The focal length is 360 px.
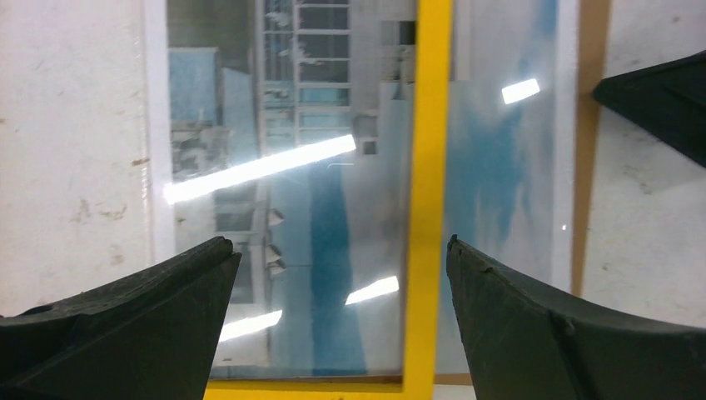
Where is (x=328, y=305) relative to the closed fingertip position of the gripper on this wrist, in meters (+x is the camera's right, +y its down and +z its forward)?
(-0.011, 0.056, 0.110)

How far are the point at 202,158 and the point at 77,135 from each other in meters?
0.090

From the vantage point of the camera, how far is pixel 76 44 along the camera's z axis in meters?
0.244

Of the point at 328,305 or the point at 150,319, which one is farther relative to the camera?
the point at 328,305

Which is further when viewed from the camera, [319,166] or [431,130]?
[319,166]

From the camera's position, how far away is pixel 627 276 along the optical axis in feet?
0.885

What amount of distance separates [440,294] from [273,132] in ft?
0.544

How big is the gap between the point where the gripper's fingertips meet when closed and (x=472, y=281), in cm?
5.6

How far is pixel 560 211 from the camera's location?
26.4 cm

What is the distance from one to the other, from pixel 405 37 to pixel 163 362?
0.776ft

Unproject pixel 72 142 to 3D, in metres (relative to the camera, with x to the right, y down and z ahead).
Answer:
(-0.195, -0.043, 0.248)

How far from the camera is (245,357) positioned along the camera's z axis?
260 mm

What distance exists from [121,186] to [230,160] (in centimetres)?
7.9

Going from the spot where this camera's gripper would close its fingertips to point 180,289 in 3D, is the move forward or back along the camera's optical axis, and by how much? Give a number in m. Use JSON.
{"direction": "back", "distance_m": 0.047}

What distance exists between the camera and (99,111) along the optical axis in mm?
247

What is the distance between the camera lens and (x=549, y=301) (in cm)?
8.3

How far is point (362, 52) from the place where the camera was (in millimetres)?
247

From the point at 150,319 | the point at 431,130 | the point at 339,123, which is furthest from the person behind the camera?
the point at 339,123

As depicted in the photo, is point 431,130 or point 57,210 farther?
point 57,210

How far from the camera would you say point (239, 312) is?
0.257 metres

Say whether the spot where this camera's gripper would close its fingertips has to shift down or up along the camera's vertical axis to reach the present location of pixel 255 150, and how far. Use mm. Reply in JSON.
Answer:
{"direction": "up", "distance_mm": 54}

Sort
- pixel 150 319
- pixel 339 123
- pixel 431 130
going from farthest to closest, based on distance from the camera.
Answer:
pixel 339 123
pixel 431 130
pixel 150 319

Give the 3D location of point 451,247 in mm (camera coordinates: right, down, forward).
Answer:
(41, 17, 146)

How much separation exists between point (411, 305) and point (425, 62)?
15.7cm

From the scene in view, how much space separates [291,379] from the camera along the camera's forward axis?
10.33 inches

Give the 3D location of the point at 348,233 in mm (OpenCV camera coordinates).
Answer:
(-2, 21, 257)

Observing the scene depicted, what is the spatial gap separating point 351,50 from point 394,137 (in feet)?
0.218
